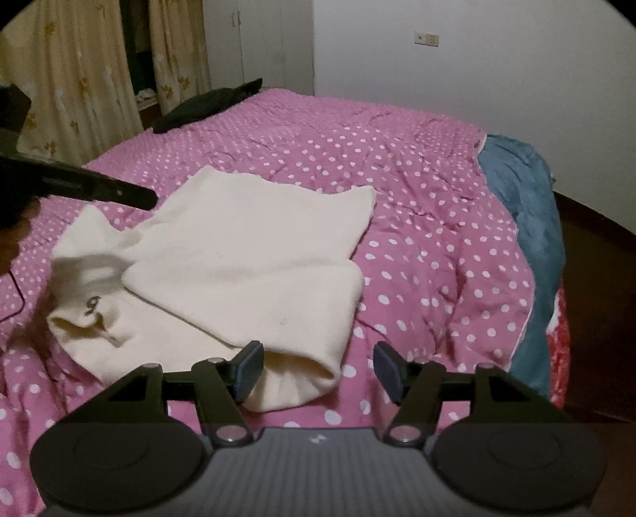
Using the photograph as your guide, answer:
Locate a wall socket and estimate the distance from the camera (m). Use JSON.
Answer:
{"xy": [426, 39], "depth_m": 1.418}

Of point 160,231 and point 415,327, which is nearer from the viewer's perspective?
point 415,327

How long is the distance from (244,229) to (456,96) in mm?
2024

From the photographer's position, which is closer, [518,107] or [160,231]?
[160,231]

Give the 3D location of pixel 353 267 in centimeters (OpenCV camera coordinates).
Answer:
(2.7, -0.6, 22.1)

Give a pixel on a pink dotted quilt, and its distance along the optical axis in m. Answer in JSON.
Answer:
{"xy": [397, 191], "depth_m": 0.414}

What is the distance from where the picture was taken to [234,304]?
0.662ft

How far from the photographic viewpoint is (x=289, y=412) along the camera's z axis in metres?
0.15

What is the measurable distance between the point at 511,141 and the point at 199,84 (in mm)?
2231

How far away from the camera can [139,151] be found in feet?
3.05

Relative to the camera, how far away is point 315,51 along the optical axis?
71.29 inches

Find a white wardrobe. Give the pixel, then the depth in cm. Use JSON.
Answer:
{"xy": [258, 43], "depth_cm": 157.1}

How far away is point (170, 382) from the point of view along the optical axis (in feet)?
0.26

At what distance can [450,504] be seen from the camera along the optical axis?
0.03 meters

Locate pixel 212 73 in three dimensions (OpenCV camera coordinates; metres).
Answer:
(-0.852, -1.626, 1.865)

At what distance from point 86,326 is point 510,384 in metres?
0.25

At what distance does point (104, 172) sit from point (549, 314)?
4.291 feet

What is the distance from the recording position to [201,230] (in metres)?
0.32

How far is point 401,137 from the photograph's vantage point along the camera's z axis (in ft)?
2.42

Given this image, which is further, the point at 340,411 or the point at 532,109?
the point at 532,109
